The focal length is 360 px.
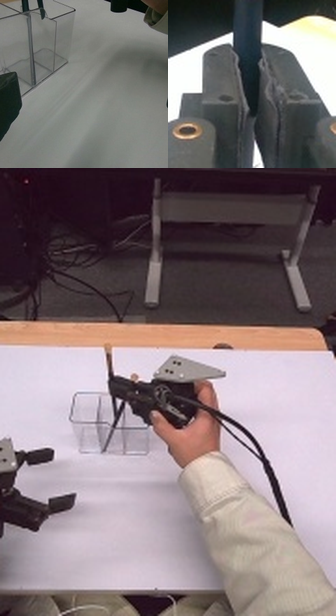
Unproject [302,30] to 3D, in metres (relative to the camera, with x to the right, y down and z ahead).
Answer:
(0.074, -0.081, 0.533)

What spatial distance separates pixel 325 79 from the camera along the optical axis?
397mm

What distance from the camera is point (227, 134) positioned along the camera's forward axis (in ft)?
0.25

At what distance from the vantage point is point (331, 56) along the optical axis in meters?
0.44

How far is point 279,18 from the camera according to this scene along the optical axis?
4.206 ft

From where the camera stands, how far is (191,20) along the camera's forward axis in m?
0.95

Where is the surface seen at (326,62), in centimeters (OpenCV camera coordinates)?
(8.6, -2.6, 42.5)

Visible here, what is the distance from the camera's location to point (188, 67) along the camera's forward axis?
443 mm

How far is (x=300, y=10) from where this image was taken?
1.35 metres

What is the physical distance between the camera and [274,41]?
0.49 meters

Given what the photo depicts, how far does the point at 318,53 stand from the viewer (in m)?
0.45
